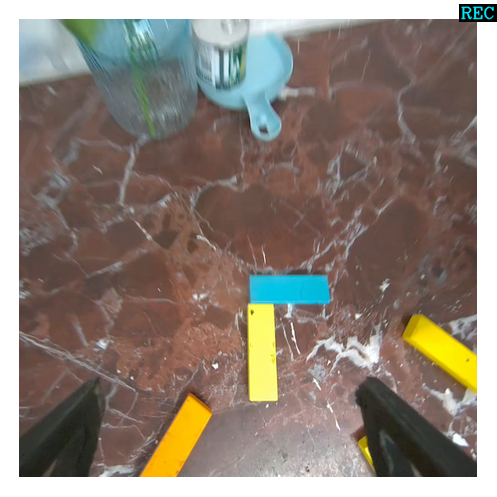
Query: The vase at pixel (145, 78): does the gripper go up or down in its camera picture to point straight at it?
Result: up
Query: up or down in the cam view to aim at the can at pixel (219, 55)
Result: up
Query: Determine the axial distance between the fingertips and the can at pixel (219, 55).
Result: 33.1 centimetres
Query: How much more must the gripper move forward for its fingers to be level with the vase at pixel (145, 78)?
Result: 27.0 centimetres
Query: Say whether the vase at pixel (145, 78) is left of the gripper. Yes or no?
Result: yes
